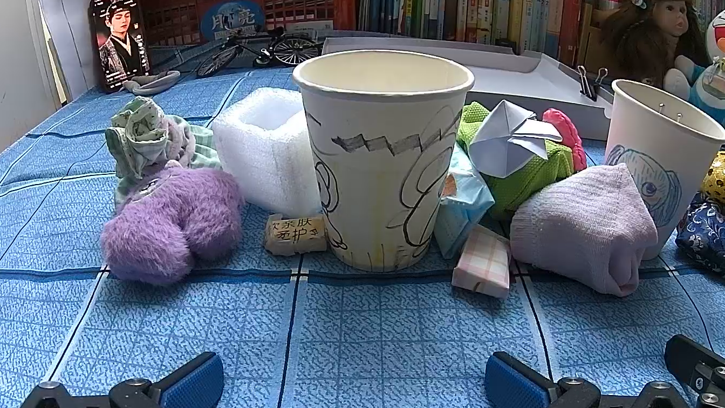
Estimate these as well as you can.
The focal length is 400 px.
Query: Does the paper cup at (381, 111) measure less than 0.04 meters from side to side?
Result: No.
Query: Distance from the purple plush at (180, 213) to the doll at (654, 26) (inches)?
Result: 26.2 inches.
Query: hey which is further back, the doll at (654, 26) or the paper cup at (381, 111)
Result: The doll.
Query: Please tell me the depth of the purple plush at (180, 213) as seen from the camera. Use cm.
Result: 18.5 centimeters.
